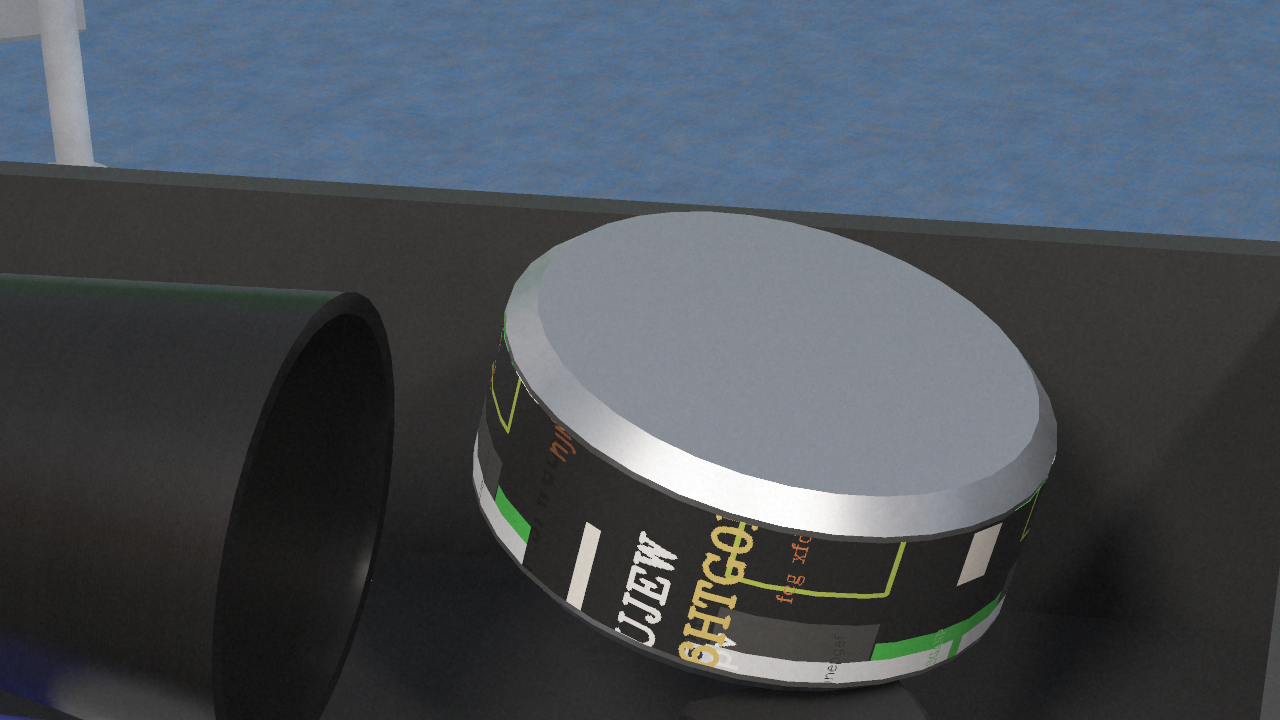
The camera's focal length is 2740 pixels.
Input: does the can at (760, 450) sit further than 20 cm away from the lens
Output: yes
Input: Tell me: the spot at (912, 330) or the spot at (470, 576), which is nearer the camera?
Output: spot at (912, 330)
Input: What depth would a depth sensor at the camera report for the spot at (1029, 678)? Answer in centimeters. A rough figure will do.
Output: 47
Input: What's the 3D distance the can at (760, 450) to the spot at (257, 108)? Answer in centimeters. A rough figure will do.
Output: 337
Input: Determine the distance from the spot at (912, 330) to the spot at (470, 576). Answer in centimeters. A rough figure will do.
Output: 13
Input: What distance is the spot at (216, 297) from the camera at? Answer in centimeters. A rough figure will do.
Output: 37
Input: Of the two, the spot at (537, 184) and the spot at (302, 691), which is closest to the camera?
Output: spot at (302, 691)
